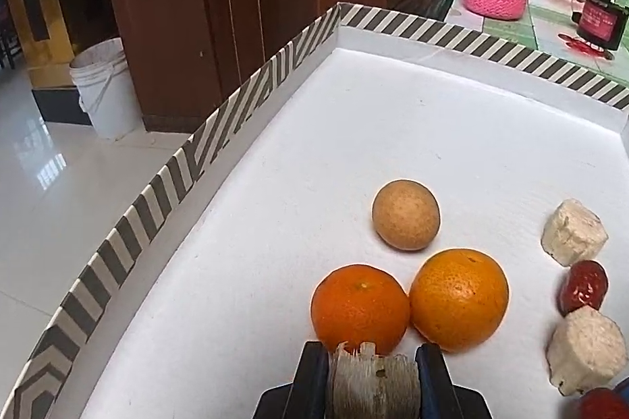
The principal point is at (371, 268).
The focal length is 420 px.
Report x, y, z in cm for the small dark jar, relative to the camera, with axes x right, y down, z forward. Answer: (26.8, -28.0, 36.9)
